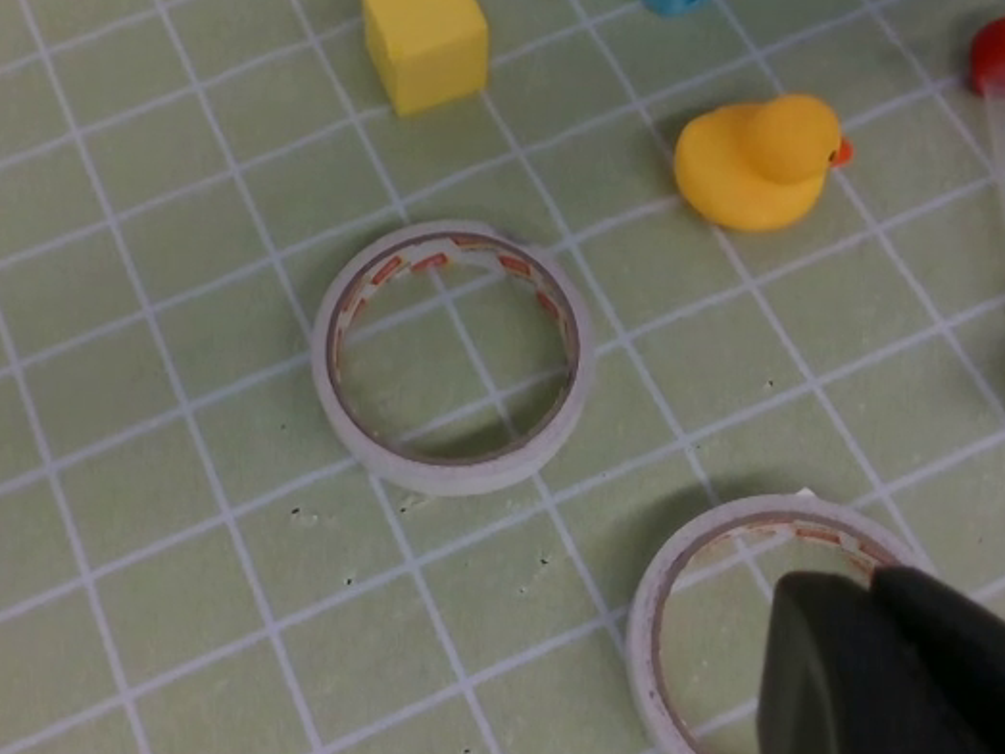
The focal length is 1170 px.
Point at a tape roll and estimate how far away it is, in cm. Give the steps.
Position in the image: (421, 247)
Endpoints: (312, 358), (594, 358)
Size in the image = 594 − 312 = 282 px
True size ≈ 9.4 cm
Depth = focal length × true size ÷ size in the image = 1170 × 9.4 ÷ 282 = 39.0 cm
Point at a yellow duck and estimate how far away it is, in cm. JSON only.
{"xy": [756, 164], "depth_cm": 39.6}
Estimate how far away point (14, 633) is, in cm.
37.9
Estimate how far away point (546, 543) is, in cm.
38.1
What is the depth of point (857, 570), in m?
0.371
